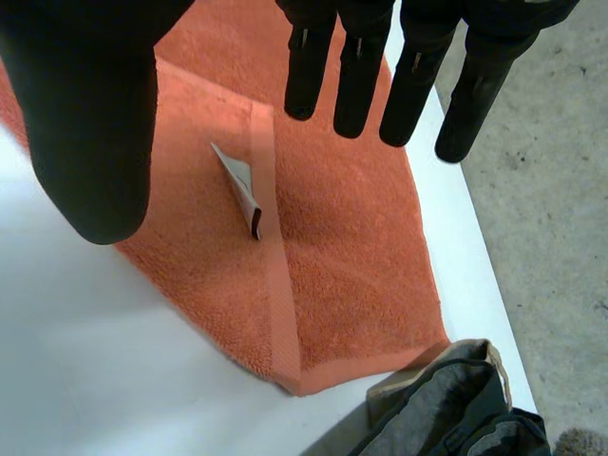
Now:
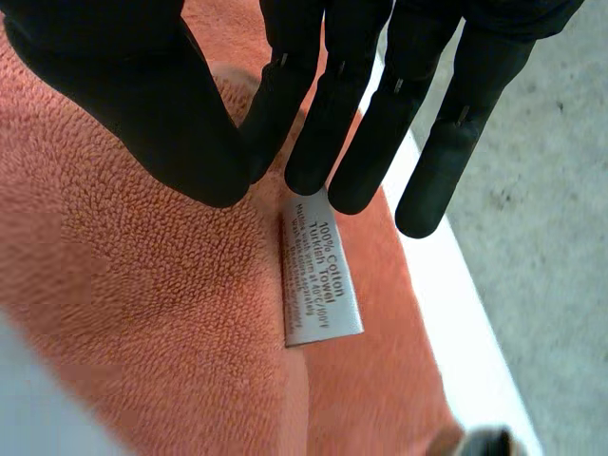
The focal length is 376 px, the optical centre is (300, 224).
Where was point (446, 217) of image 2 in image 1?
[462, 174]
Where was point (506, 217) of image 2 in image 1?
[519, 176]
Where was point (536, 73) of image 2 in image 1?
[563, 36]
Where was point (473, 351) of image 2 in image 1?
[474, 292]
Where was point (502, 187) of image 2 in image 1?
[518, 148]
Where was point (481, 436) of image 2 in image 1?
[466, 344]
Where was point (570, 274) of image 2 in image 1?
[573, 230]
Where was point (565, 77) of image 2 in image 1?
[591, 41]
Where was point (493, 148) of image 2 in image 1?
[513, 110]
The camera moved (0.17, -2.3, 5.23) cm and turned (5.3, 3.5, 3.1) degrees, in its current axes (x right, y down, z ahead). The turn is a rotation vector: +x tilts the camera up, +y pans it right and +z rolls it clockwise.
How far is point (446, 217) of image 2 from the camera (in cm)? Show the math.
In image 1: (462, 174)
Lens distortion: small
Without the rotation = (462, 174) rotated by (-5.3, -3.5, -3.1) degrees = (432, 202)
Disparity in y = 202 - 217 = -15 px
Pixels from centre = 202 - 224 = -22 px
Depth = (focal length * move down - pixels from centre * move ahead) / disparity = (376 * (-2.3) - (-22) * 5.23) / (-15) = (-864.8 - (-115.06)) / (-15) = -749.74 / (-15) = 50.0 cm
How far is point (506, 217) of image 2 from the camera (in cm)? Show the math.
In image 1: (519, 176)
Lens distortion: small
Without the rotation = (519, 176) rotated by (-5.3, -3.5, -3.1) degrees = (486, 201)
Disparity in x = 486 - 506 = -20 px
Pixels from centre = 486 - 300 = 186 px
Depth = (focal length * move right - pixels from centre * move ahead) / disparity = (376 * 0.17 - 186 * 5.23) / (-20) = (63.92 - 972.78) / (-20) = -908.86 / (-20) = 45.4 cm
